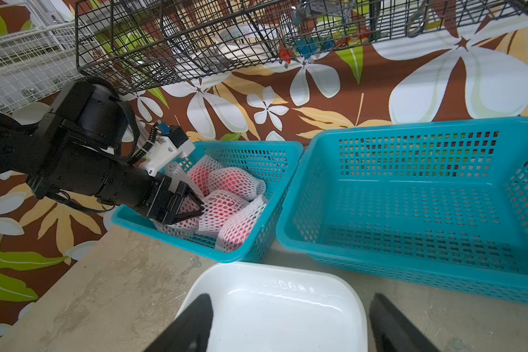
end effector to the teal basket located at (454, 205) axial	0.246 m
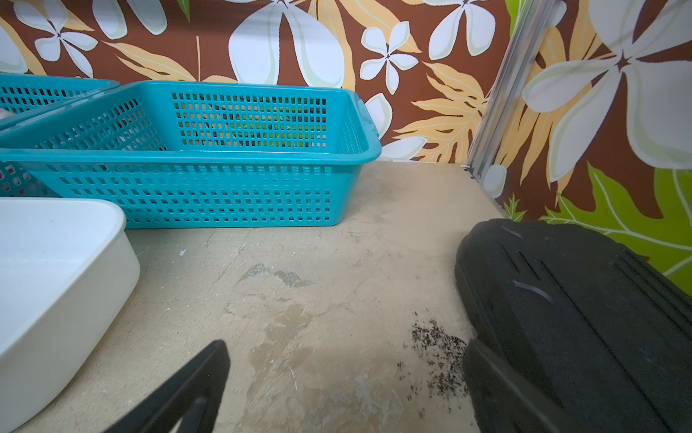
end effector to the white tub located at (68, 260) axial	0.124 m
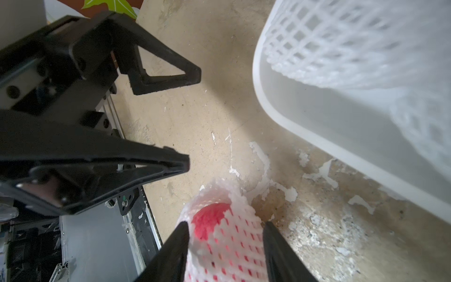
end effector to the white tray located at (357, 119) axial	0.061 m
